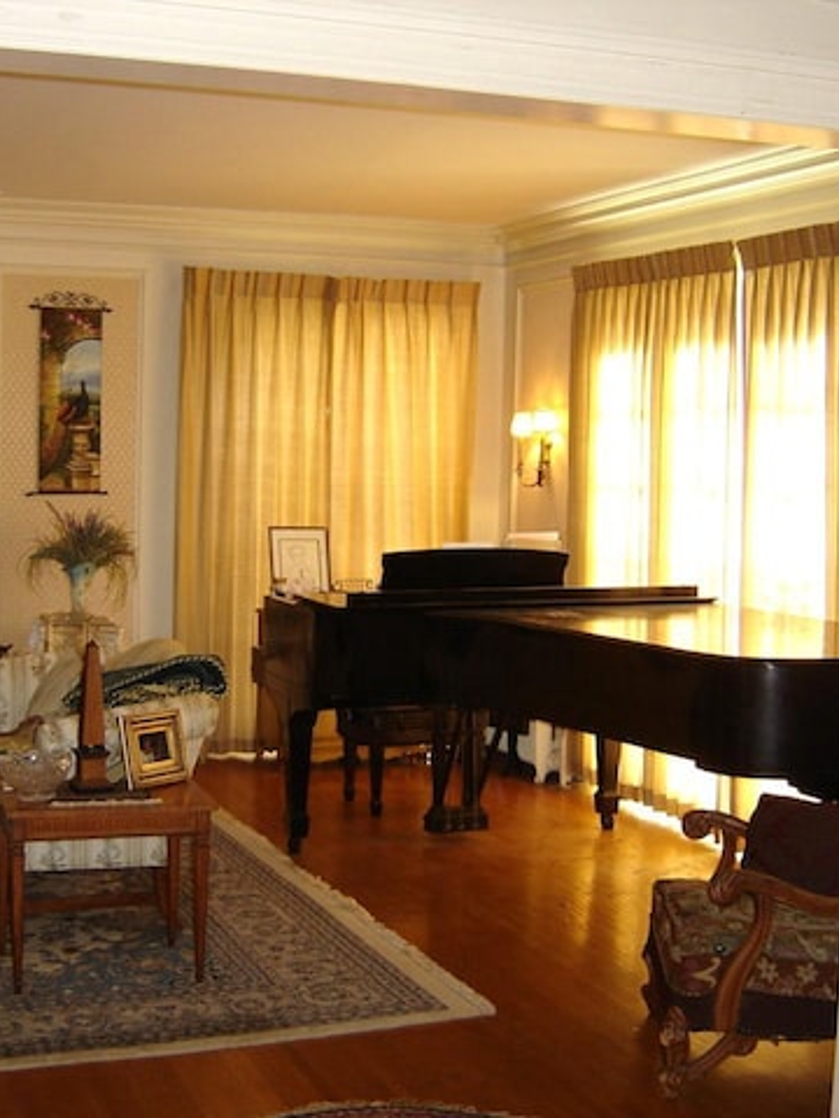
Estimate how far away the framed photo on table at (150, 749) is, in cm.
453.9
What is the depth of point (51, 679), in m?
5.75
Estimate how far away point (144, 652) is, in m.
5.54
